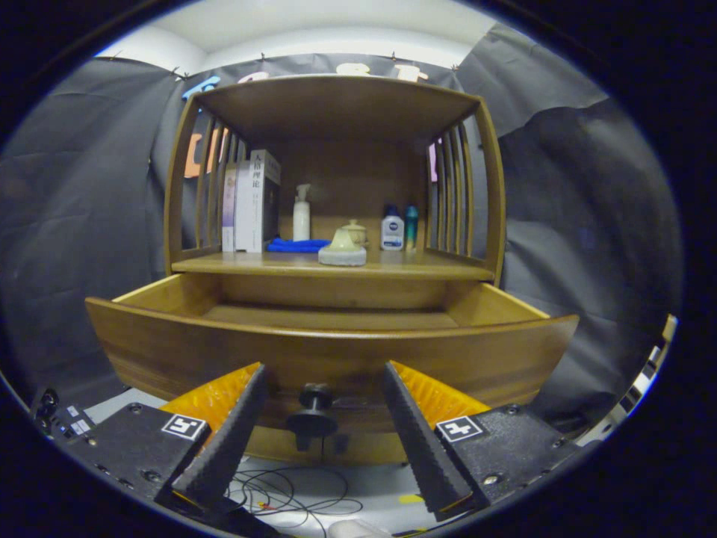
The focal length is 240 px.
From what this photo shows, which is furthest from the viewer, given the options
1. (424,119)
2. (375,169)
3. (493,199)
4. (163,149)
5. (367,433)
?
(163,149)

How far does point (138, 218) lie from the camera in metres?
0.766

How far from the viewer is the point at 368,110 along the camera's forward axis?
430mm

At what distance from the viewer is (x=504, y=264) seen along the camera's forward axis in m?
0.887

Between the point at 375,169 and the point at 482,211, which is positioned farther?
the point at 482,211

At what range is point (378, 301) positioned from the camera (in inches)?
19.19

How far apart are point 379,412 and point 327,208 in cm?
61.0

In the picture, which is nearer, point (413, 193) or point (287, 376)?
point (287, 376)

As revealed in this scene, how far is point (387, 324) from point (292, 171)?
0.548 metres

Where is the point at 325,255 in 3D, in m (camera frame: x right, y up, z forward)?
(-0.050, 0.023, 0.362)

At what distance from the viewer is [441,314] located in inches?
18.19

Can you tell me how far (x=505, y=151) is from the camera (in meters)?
0.841

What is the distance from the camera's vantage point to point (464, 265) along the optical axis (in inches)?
16.71

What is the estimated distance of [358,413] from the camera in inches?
6.64

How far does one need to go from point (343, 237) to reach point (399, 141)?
0.465 meters

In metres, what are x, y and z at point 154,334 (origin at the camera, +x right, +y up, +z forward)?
(-0.175, -0.066, 0.144)

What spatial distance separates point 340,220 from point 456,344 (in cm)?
57.3
